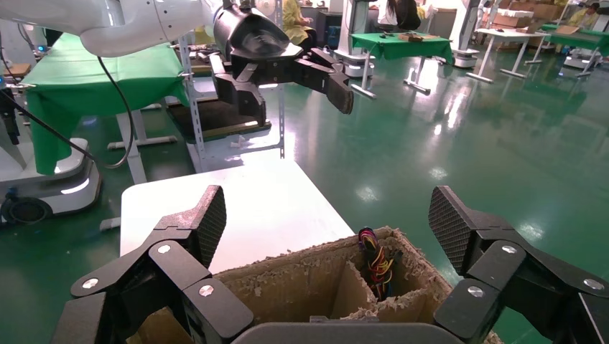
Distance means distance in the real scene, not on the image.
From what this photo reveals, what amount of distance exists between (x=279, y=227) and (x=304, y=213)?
0.097 meters

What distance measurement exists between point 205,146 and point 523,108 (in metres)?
4.001

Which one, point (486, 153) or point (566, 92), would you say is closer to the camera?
point (486, 153)

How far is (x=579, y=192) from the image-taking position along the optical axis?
244.4cm

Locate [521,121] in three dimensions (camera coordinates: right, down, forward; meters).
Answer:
(2.452, -0.623, 3.563)

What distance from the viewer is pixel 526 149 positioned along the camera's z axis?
118.42 inches

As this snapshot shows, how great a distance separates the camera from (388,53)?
11.461ft

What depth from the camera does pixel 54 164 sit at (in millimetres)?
1306

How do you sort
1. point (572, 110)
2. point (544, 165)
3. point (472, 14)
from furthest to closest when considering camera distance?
point (472, 14), point (572, 110), point (544, 165)

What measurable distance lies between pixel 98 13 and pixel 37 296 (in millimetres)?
1470

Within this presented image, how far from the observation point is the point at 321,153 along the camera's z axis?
105.75 inches

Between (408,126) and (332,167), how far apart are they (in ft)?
3.985

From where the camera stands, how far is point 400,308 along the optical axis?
40.8cm

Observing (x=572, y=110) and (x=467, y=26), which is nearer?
(x=572, y=110)

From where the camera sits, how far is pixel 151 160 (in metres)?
2.358

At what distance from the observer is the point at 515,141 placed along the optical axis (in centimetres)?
312.9

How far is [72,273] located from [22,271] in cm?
24.2

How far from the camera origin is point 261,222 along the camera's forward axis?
2.956 ft

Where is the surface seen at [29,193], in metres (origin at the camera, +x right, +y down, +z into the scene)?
(-1.469, 0.096, 1.637)

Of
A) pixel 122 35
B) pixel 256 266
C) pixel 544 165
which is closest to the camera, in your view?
pixel 256 266

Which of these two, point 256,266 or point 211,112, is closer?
point 256,266

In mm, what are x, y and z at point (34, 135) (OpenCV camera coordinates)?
(-1081, -159, 1231)

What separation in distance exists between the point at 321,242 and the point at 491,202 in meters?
1.909
